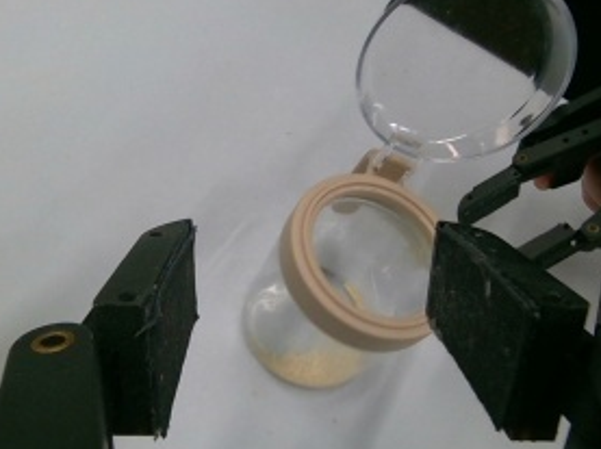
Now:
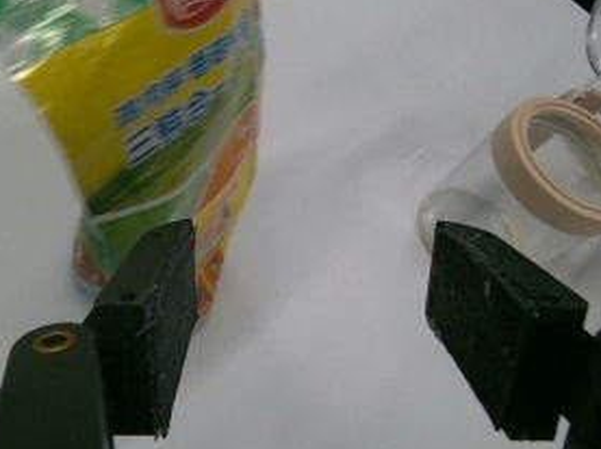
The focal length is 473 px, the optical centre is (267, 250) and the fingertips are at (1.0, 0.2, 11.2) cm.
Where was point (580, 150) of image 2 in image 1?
[392, 219]
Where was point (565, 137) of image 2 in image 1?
[372, 208]
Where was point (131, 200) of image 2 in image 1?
out of view
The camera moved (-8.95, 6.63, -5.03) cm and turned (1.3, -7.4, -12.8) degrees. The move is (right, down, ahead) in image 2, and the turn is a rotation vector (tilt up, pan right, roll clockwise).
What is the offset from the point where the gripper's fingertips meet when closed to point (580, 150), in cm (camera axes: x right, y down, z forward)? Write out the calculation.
In image 1: (392, 219)
Lens distortion: small
Without the rotation = (392, 219) rotated by (-1.3, 7.4, 12.8) degrees = (462, 265)
Parallax in x = 462 − 580 = -118 px
Pixels from centre = 462 − 267 = 195 px
Depth = (focal length × move right − pixels from centre × move ahead) / parallax = (473 × (-8.95) − 195 × (-5.03)) / (-118) = (-4233.35 − (-980.85)) / (-118) = -3252.5 / (-118) = 27.6 cm
Right of the camera ≈ 18.5 cm
Down from the camera ≈ -5.8 cm
Offset = (right, down, depth) − fingertips = (18.5, -5.8, 27.6) − (1.0, 0.2, 11.2) = (17.5, -6.0, 16.4) cm
If I closed now, would that point be between the fingertips? no
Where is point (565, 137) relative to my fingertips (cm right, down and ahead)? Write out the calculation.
In image 1: (372, 208)
Lens distortion: small
Without the rotation = (372, 208) rotated by (-1.3, 7.4, 12.8) degrees = (444, 249)
Parallax in x = 444 − 565 = -121 px
Pixels from centre = 444 − 267 = 177 px
Depth = (focal length × move right − pixels from centre × move ahead) / parallax = (473 × (-8.95) − 177 × (-5.03)) / (-121) = (-4233.35 − (-890.31)) / (-121) = -3343.04 / (-121) = 27.6 cm
Right of the camera ≈ 17.6 cm
Down from the camera ≈ -6.6 cm
Offset = (right, down, depth) − fingertips = (17.6, -6.6, 27.6) − (1.0, 0.2, 11.2) = (16.6, -6.8, 16.4) cm
If I closed now, would that point be between the fingertips? no
